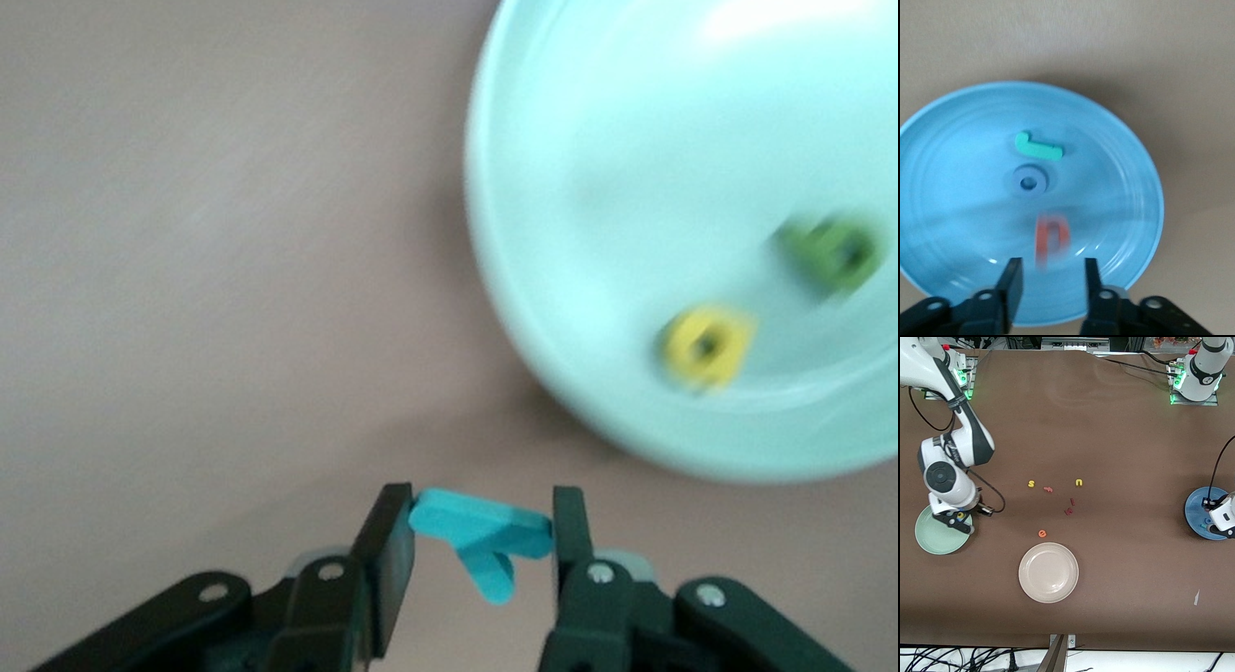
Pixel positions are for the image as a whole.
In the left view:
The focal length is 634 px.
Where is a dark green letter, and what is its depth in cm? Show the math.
Location: (833, 252)
Opposite edges: (804, 273), (855, 222)
Span in pixels = √((855 − 804)² + (273 − 222)²) = 72 px
Physical span ≈ 2.3 cm
Depth = focal length × physical span / span in pixels = 634 × 2.3 / 72 = 20.3 cm
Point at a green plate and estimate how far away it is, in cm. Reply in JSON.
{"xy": [686, 96], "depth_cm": 19.8}
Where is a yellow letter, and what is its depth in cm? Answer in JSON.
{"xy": [706, 344], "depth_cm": 21.2}
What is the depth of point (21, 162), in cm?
19.2
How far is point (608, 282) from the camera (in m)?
0.206
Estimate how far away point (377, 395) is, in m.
0.214
